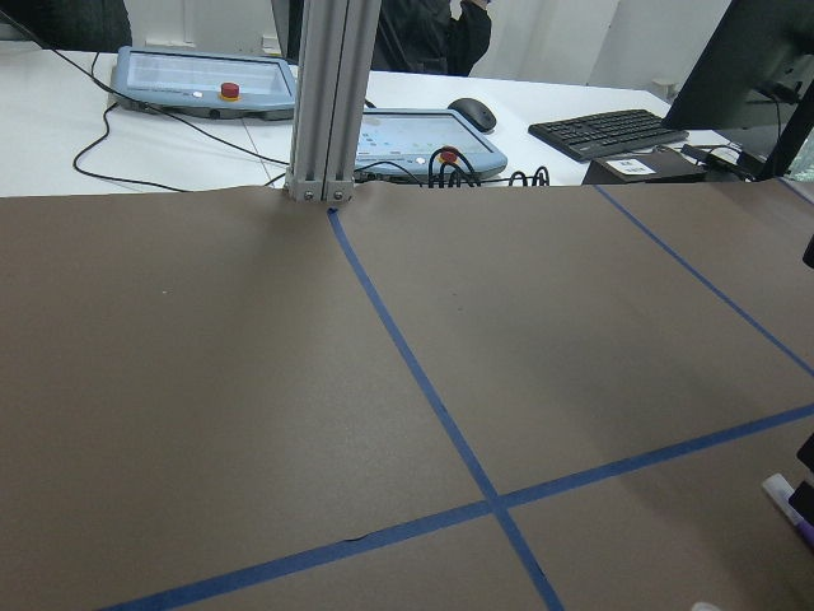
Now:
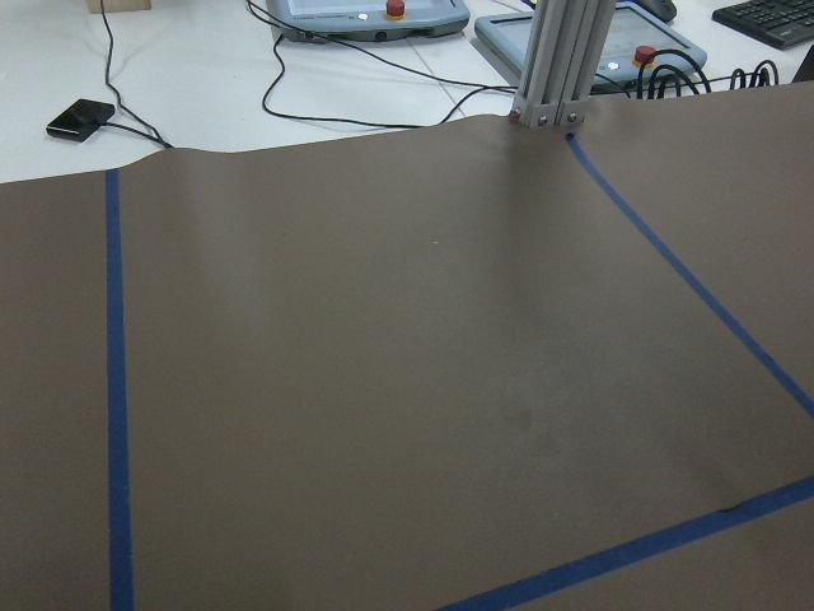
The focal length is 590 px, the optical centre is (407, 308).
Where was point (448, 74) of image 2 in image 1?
[272, 153]
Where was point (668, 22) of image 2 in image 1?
[486, 130]
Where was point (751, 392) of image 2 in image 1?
[416, 437]
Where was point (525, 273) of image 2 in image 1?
[243, 324]
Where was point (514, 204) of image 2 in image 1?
[256, 264]
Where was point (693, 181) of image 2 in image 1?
[432, 257]
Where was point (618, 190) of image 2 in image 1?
[360, 260]
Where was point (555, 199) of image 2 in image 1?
[297, 263]
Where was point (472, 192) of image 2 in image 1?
[219, 251]
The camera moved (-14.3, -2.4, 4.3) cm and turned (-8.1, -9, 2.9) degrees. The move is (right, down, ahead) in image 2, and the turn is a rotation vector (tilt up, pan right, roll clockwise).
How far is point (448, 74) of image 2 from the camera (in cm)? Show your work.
Match in image 1: (272, 153)
Lens distortion: small
With the camera's turn undone = (272, 153) rotated by (8.1, 9, -2.9) degrees = (353, 70)
Shift in x = 353 - 448 = -95 px
Pixels from centre = 353 - 407 = -54 px
Depth = (focal length * move right - pixels from centre * move ahead) / shift = (590 * (-14.3) - (-54) * 4.3) / (-95) = (-8437 - (-232.2)) / (-95) = -8204.8 / (-95) = 86.4 cm
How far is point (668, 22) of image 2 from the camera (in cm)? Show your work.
Match in image 1: (486, 130)
Lens distortion: small
With the camera's turn undone = (486, 130) rotated by (8.1, 9, -2.9) degrees = (578, 19)
Shift in x = 578 - 668 = -90 px
Pixels from centre = 578 - 407 = 171 px
Depth = (focal length * move right - pixels from centre * move ahead) / shift = (590 * (-14.3) - 171 * 4.3) / (-90) = (-8437 - 735.3) / (-90) = -9172.3 / (-90) = 101.9 cm
